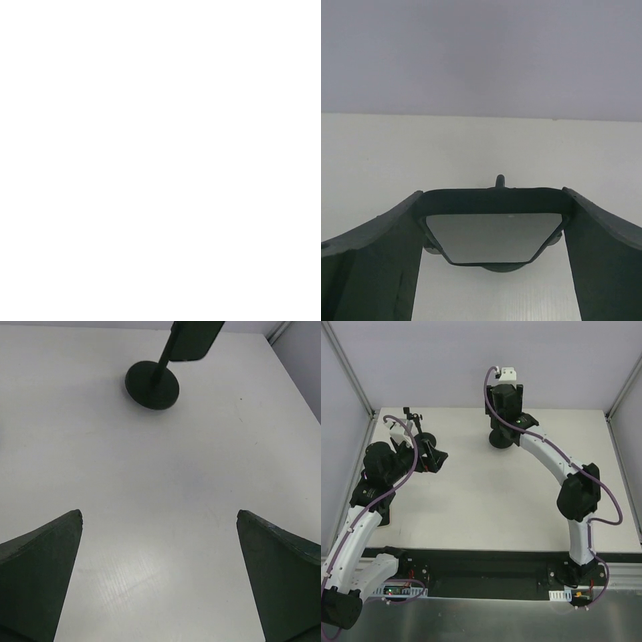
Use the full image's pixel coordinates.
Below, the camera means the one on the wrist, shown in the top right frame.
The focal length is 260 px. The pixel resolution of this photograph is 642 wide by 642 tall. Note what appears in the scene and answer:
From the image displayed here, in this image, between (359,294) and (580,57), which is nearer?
(359,294)

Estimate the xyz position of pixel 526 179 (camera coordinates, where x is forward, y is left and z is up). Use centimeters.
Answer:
(43.9, -7.6, -3.2)

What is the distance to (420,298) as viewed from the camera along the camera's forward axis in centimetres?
36.5

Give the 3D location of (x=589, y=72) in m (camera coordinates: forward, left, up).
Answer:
(0.390, -0.166, 0.135)

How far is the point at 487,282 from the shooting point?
371 millimetres

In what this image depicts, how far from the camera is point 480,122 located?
490 millimetres

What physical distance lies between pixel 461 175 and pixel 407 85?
0.173m

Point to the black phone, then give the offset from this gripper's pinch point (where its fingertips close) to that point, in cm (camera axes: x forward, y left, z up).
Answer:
(494, 231), offset (-1.6, 0.2, -1.6)

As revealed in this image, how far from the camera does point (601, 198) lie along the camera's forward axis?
0.421 metres

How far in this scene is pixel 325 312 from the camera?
0.064 metres

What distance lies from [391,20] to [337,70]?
14.2 cm

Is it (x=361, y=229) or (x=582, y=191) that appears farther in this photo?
(x=582, y=191)

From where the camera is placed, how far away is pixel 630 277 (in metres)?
0.066

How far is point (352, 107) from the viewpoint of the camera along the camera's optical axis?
49.7cm

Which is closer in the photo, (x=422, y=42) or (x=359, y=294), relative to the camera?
(x=359, y=294)

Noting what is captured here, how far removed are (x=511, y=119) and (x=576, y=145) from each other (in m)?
0.129

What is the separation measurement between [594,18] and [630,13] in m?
0.041

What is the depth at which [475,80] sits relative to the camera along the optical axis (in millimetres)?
418
